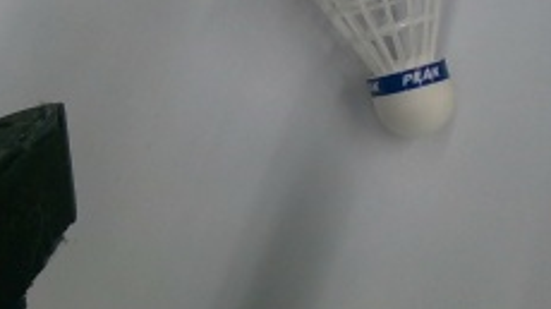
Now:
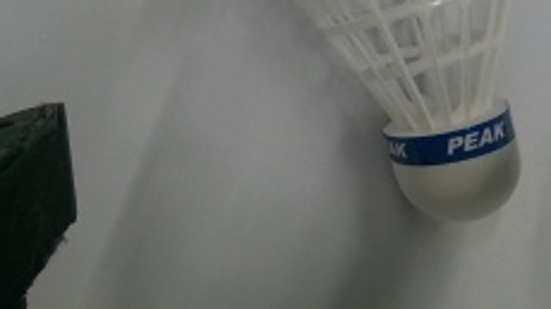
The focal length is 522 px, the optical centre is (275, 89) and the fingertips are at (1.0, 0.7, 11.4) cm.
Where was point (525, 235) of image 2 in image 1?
[467, 153]
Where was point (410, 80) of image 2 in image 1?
[379, 39]
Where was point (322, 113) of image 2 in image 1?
[328, 74]
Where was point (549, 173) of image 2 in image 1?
[489, 110]
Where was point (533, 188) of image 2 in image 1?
[472, 122]
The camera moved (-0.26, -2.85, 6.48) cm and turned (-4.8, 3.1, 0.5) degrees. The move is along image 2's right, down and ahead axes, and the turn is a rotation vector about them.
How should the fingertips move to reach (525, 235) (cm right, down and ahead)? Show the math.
Match in image 1: (467, 153)
Lens distortion: small
Corrected for the turn = (467, 153) rotated by (4.8, -3.1, -0.5) degrees = (435, 107)
Shift in y = 107 - 235 = -128 px
Pixels from centre = 107 - 89 = 18 px
Depth = (focal length * move down - pixels from centre * move ahead) / shift = (522 * (-2.85) - 18 * 6.48) / (-128) = (-1487.7 - 116.64) / (-128) = -1604.34 / (-128) = 12.5 cm
Right of the camera = (x - centre x) * depth / focal length = (525 - 275) * 12.5 / 522 = 6.0 cm
Down from the camera = (y - centre y) * depth / focal length = (235 - 89) * 12.5 / 522 = 3.5 cm
Offset = (right, down, depth) - fingertips = (6.0, 3.5, 12.5) - (1.0, 0.7, 11.4) = (5.0, 2.8, 1.1) cm
Would the fingertips close on that exact spot? no
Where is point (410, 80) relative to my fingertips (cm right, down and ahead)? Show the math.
Match in image 1: (379, 39)
Lens distortion: small
Corrected for the turn = (379, 39) rotated by (4.8, -3.1, -0.5) degrees = (350, -6)
Shift in y = -6 - 80 = -86 px
Pixels from centre = -6 - 89 = -95 px
Depth = (focal length * move down - pixels from centre * move ahead) / shift = (522 * (-2.85) - (-95) * 6.48) / (-86) = (-1487.7 - (-615.6)) / (-86) = -872.1 / (-86) = 10.1 cm
Right of the camera = (x - centre x) * depth / focal length = (410 - 275) * 10.1 / 522 = 2.6 cm
Down from the camera = (y - centre y) * depth / focal length = (80 - 89) * 10.1 / 522 = -0.2 cm
Offset = (right, down, depth) - fingertips = (2.6, -0.2, 10.1) - (1.0, 0.7, 11.4) = (1.6, -0.9, -1.3) cm
Would the fingertips close on that exact spot? maybe
